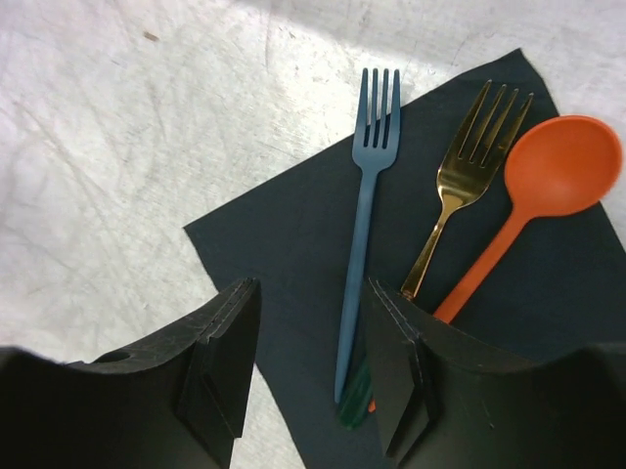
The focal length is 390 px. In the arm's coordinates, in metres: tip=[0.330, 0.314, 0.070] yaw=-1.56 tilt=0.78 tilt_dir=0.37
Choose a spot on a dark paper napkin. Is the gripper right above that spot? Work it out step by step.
Dark paper napkin: at (553, 298)
Spot straight below the gripper: (344, 251)
Offset right in the image ≈ 0.102 m
Offset up in the image ≈ -0.016 m
Image right, in the arm's axes = (cos(yaw), sin(yaw)) = (cos(-1.56), sin(-1.56)) = (0.011, -1.000)
Image up, in the arm's axes = (-sin(yaw), cos(yaw)) = (1.000, 0.011)
Move = offset right · image right + offset up · image up = 0.102 · (0.011, -1.000) + (-0.016) · (1.000, 0.011) = (-0.015, -0.102) m
Goal = tip + move = (0.330, 0.314) + (-0.015, -0.102) = (0.315, 0.212) m
Distance to move = √((-0.015)² + (-0.102)²) = 0.103 m
Lined up (within 0.02 m)? 0.103 ≥ 0.02, so no
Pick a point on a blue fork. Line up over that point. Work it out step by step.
Blue fork: at (377, 139)
Spot straight below the gripper: (344, 251)
Offset right in the image ≈ 0.016 m
Offset up in the image ≈ 0.060 m
Image right, in the arm's axes = (cos(yaw), sin(yaw)) = (cos(-1.56), sin(-1.56)) = (0.011, -1.000)
Image up, in the arm's axes = (-sin(yaw), cos(yaw)) = (1.000, 0.011)
Move = offset right · image right + offset up · image up = 0.016 · (0.011, -1.000) + 0.060 · (1.000, 0.011) = (0.060, -0.015) m
Goal = tip + move = (0.330, 0.314) + (0.060, -0.015) = (0.390, 0.299) m
Distance to move = √(0.060² + (-0.015)²) = 0.062 m
Lined up before moving (within 0.02 m)? 0.062 ≥ 0.02, so no
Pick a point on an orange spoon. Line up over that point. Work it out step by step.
Orange spoon: at (563, 165)
Spot straight below the gripper: (344, 251)
Offset right in the image ≈ 0.098 m
Offset up in the image ≈ 0.046 m
Image right, in the arm's axes = (cos(yaw), sin(yaw)) = (cos(-1.56), sin(-1.56)) = (0.011, -1.000)
Image up, in the arm's axes = (-sin(yaw), cos(yaw)) = (1.000, 0.011)
Move = offset right · image right + offset up · image up = 0.098 · (0.011, -1.000) + 0.046 · (1.000, 0.011) = (0.047, -0.097) m
Goal = tip + move = (0.330, 0.314) + (0.047, -0.097) = (0.377, 0.217) m
Distance to move = √(0.047² + (-0.097)²) = 0.108 m
Lined up before moving (within 0.02 m)? 0.108 ≥ 0.02, so no
